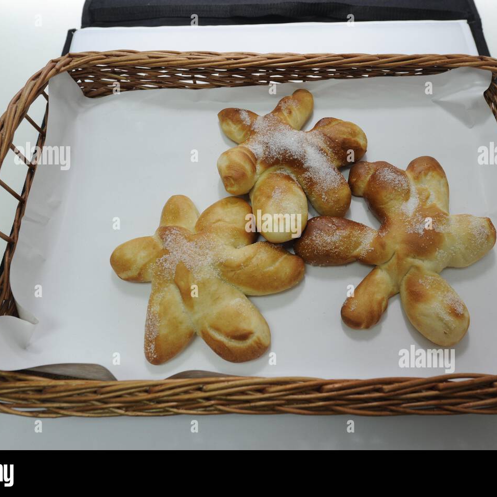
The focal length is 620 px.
Before the grasp: does the baked pastry at pixel [402, 247] fit within a 80 mm grip aperture?
nope
Checking: how far is the white parchment paper at pixel [309, 310] from the baked pastry at pixel [402, 247]?
78 mm
